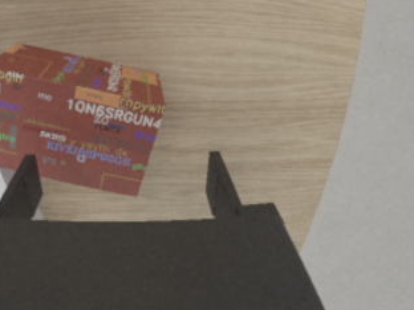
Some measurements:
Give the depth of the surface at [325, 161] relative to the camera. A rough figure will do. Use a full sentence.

The surface at [325, 161] lies at roughly 26 cm from the camera.

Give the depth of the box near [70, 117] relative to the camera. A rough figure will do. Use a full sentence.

The box near [70, 117] lies at roughly 14 cm from the camera.

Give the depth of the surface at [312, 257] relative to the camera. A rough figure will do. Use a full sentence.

The surface at [312, 257] lies at roughly 144 cm from the camera.

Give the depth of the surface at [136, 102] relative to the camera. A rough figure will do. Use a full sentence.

The surface at [136, 102] lies at roughly 15 cm from the camera.

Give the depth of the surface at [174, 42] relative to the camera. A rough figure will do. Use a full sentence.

The surface at [174, 42] lies at roughly 19 cm from the camera.

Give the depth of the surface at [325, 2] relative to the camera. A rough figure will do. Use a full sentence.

The surface at [325, 2] lies at roughly 19 cm from the camera.

